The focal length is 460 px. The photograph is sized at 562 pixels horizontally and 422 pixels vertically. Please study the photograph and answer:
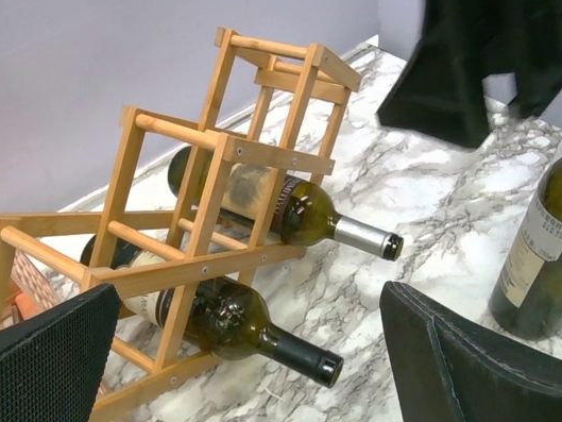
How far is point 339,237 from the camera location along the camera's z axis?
1.621 ft

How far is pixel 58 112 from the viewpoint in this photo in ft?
2.022

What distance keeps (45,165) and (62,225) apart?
0.299m

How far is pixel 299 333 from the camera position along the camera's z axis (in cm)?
50.7

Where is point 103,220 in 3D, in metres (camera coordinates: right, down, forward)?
(-0.166, 0.009, 0.425)

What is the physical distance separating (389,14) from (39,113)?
2.138ft

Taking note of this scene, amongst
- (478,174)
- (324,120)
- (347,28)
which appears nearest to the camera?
(478,174)

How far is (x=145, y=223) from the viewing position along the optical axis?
483 millimetres

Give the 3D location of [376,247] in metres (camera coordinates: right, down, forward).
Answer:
(0.098, 0.038, 0.474)

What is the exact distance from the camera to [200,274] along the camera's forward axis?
15.06 inches

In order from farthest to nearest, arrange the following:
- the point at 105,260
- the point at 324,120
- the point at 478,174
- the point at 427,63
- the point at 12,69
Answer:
the point at 324,120
the point at 478,174
the point at 12,69
the point at 105,260
the point at 427,63

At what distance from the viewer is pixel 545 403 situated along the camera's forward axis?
0.063 metres

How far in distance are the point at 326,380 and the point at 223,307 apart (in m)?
0.112

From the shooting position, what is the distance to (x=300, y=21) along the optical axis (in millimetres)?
803

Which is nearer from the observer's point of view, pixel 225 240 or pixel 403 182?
pixel 225 240

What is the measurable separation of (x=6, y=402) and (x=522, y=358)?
0.315 feet

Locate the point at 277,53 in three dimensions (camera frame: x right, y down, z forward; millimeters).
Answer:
(-4, -161, 480)

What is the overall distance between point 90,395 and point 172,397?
1.260 ft

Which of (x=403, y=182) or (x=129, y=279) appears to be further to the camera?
(x=403, y=182)

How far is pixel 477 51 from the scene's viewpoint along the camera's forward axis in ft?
0.731

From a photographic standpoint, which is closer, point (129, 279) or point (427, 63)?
point (427, 63)

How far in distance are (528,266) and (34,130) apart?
0.603 m

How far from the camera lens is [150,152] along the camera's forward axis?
74.1 centimetres
